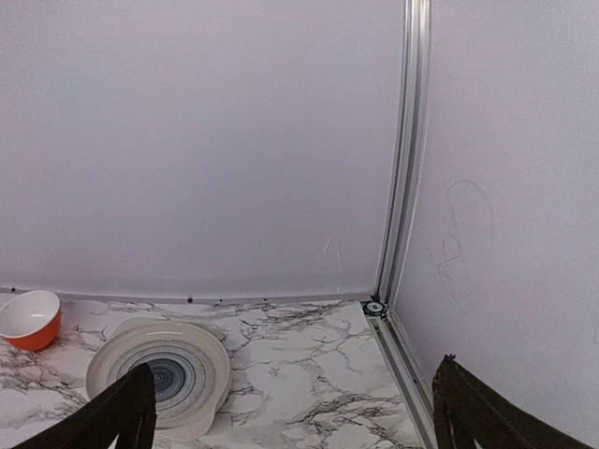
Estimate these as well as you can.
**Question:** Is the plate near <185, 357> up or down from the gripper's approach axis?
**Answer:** Down.

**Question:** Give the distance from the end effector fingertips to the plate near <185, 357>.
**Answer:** Approx. 34.3 cm.

